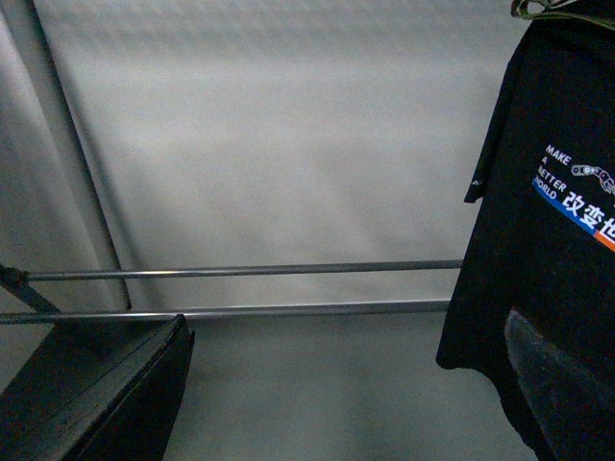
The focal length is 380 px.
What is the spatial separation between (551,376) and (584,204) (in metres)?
0.560

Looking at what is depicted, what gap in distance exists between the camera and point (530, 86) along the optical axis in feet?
1.840

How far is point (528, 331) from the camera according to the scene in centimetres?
8.9

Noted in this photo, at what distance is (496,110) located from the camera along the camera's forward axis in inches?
24.22

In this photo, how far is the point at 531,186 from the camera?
0.616 m

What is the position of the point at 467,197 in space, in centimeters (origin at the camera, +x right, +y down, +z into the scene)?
(29.2, -6.9, 69.9)

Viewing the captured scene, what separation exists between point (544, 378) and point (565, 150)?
0.580m

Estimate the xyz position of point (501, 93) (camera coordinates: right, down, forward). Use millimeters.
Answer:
(307, -225, 603)

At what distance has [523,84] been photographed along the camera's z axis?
22.43 inches

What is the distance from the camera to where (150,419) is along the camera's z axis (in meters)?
0.079

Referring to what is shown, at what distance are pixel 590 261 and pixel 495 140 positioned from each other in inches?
9.39

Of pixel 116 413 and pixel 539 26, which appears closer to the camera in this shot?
pixel 116 413

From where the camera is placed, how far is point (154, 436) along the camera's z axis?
0.266 feet

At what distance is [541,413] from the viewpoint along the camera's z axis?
0.085 meters

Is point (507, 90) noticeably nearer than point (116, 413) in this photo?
No

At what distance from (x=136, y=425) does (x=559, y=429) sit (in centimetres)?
8.7
